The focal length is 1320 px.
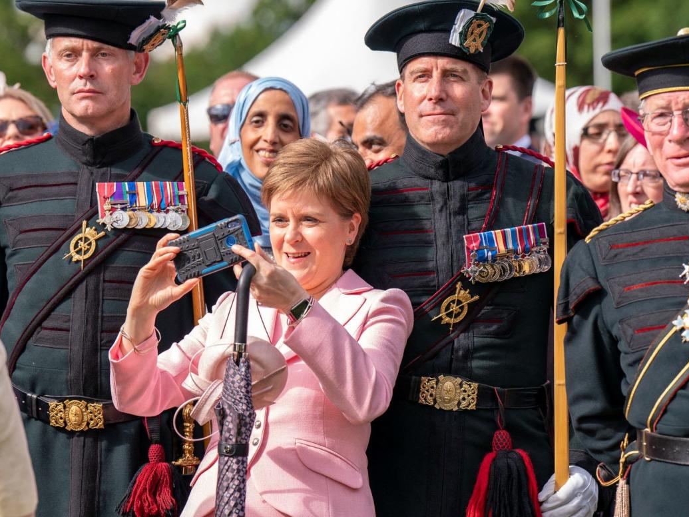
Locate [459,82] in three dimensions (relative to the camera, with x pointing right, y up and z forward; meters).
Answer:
(0.44, 0.68, 5.05)

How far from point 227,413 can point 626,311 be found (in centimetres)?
149

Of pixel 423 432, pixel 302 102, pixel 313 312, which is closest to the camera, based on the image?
pixel 313 312

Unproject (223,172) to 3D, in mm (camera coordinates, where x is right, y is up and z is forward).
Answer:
(-501, 356, 5448)

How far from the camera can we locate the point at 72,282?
199 inches

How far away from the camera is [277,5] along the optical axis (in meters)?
45.1

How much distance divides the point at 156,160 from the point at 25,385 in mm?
1033

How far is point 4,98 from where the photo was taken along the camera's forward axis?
894 centimetres

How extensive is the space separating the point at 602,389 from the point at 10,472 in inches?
86.0

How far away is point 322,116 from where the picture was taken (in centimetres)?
874

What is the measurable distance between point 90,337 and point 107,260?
306mm

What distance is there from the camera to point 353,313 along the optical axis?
14.6 ft

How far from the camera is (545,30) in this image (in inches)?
1091

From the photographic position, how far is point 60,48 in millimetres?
5199

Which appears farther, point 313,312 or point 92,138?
point 92,138

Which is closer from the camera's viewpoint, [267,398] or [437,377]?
[267,398]

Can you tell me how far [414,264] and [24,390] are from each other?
5.14ft

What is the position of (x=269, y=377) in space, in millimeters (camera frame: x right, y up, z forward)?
(-231, -368, 4076)

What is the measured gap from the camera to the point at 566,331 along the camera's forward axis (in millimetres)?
4720

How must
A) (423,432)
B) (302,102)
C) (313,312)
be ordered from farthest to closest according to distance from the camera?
(302,102)
(423,432)
(313,312)

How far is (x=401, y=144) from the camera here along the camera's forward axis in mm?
6785

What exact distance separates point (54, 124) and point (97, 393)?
3.80m
